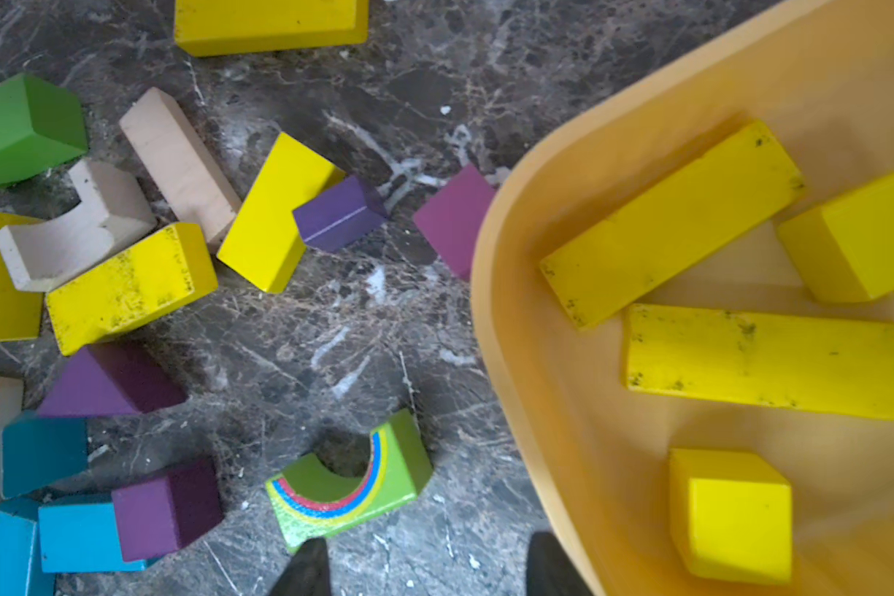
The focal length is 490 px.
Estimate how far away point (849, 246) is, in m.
0.151
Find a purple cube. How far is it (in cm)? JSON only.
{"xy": [169, 511], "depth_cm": 20.3}
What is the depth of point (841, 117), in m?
0.180
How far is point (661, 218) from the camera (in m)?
0.177
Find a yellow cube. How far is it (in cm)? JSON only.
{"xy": [729, 496], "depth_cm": 15.6}
